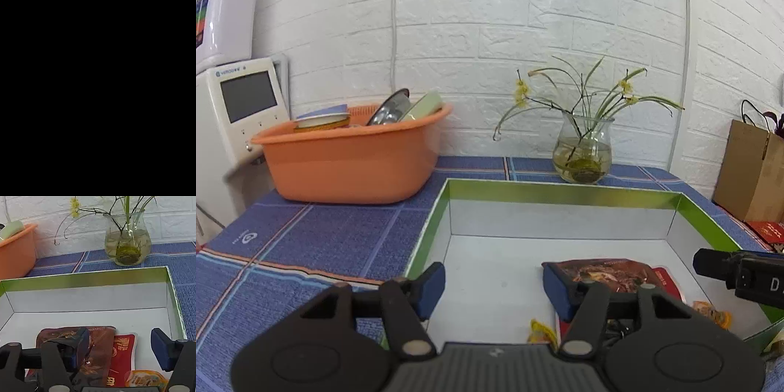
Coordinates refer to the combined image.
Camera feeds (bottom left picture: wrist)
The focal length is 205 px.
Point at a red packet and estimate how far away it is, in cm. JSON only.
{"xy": [124, 351], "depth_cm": 21.7}
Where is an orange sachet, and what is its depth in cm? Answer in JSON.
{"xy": [146, 378], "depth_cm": 17.8}
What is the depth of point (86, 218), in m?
0.552
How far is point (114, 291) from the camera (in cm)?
29.0
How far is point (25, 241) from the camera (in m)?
0.461
